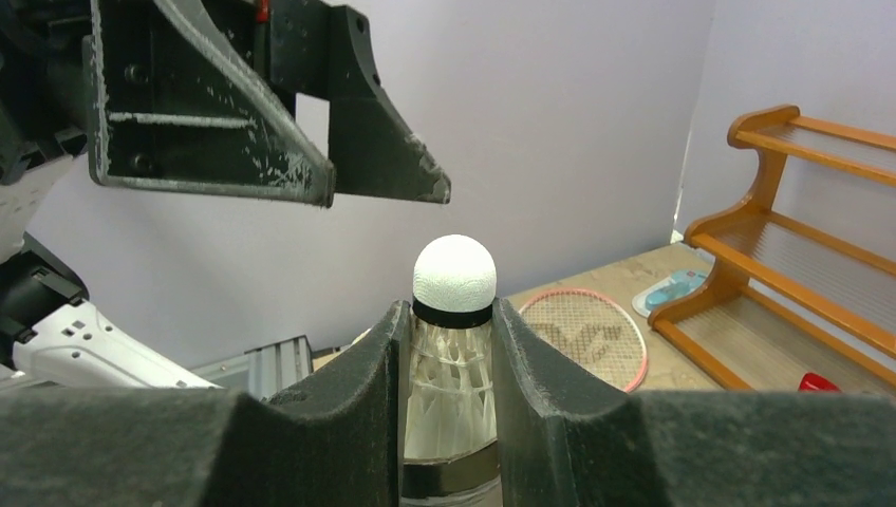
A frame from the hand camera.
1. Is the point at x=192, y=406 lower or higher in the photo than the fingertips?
In the photo, the point at x=192, y=406 appears lower than the fingertips.
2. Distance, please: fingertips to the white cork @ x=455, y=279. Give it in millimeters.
roughly 21mm
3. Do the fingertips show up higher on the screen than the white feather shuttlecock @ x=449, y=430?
Yes.
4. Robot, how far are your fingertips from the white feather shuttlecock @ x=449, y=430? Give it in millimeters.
It measures 38mm.
